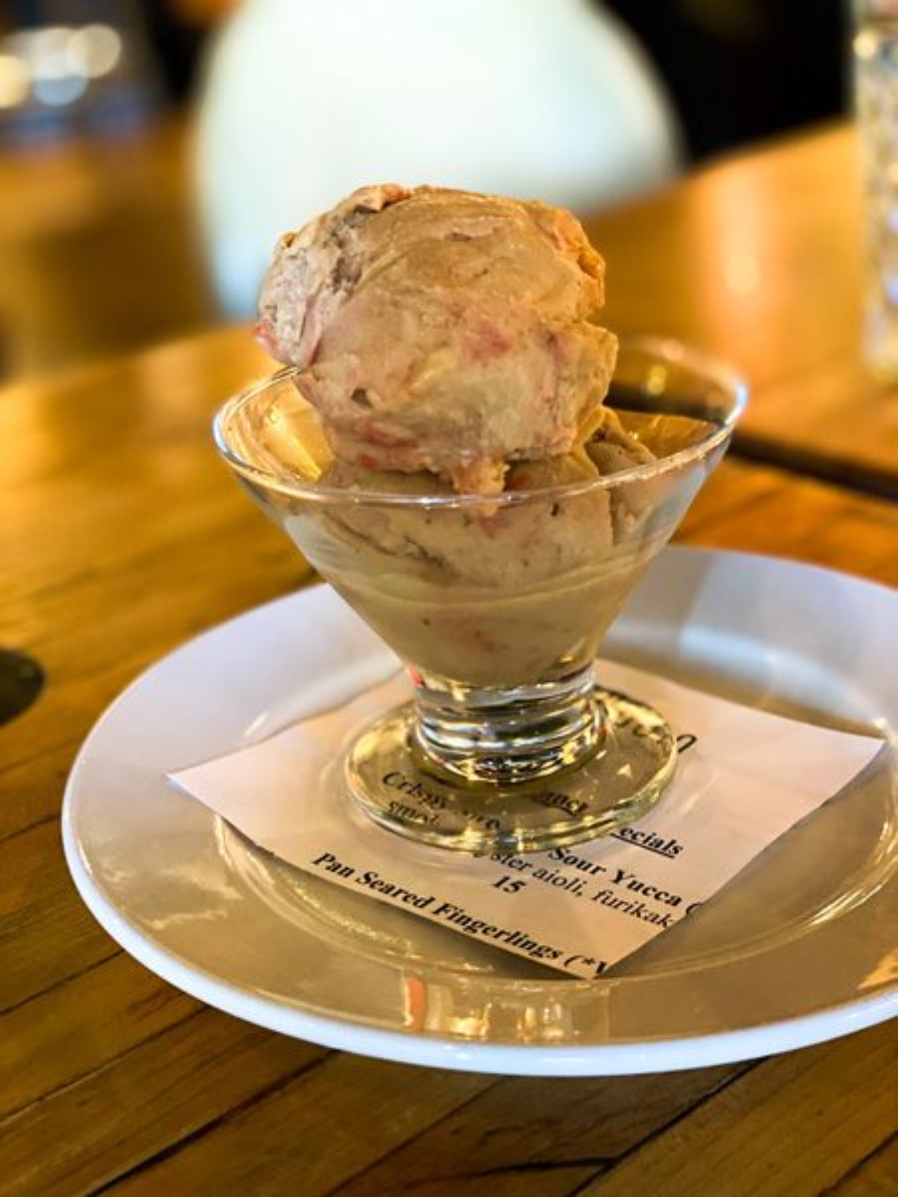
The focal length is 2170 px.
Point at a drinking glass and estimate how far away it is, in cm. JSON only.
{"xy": [499, 605], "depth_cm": 39.3}
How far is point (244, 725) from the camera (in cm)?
44.1
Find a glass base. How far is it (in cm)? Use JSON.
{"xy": [513, 804], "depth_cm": 40.5}
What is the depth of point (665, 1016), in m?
0.330
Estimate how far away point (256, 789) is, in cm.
41.2
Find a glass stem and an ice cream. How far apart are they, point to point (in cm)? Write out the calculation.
Glass stem: pixel (505, 731), depth ≈ 42.0 cm
Ice cream: pixel (459, 433), depth ≈ 37.9 cm
Difference across the image ≈ 5.5 cm
Depth difference = 42.0 - 37.9 = 4.1 cm
Distance = √(difference across the image² + depth difference²) = √(5.5² + 4.1²) = 6.9 cm
